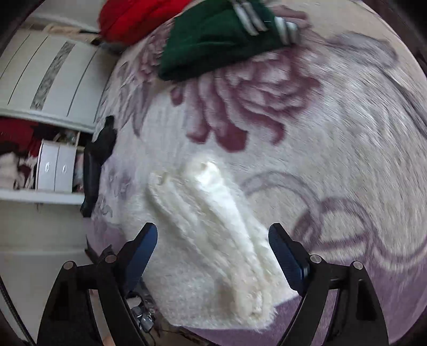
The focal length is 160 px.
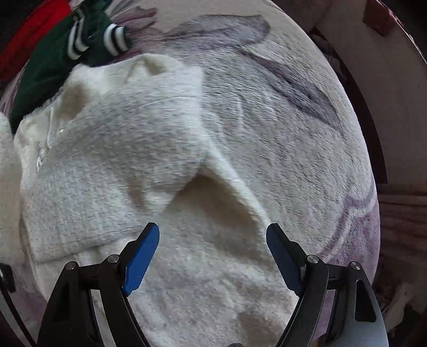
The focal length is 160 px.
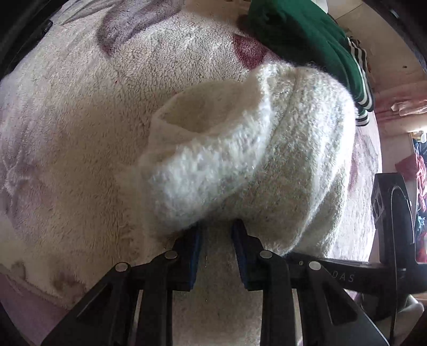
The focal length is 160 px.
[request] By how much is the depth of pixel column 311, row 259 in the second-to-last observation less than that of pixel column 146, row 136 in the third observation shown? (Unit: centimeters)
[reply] 7.2 centimetres
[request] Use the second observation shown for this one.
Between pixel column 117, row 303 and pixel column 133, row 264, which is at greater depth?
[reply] pixel column 133, row 264
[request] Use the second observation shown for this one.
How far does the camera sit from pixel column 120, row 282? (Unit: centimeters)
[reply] ~5.1 centimetres
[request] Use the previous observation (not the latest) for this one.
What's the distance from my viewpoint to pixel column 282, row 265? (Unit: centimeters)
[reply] ~7.6 centimetres
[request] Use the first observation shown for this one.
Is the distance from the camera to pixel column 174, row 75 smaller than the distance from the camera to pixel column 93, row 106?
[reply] yes
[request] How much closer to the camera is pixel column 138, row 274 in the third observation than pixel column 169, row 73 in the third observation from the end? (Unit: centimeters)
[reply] 30.2 centimetres
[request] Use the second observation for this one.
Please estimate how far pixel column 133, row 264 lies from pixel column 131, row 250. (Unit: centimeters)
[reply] ~0.9 centimetres
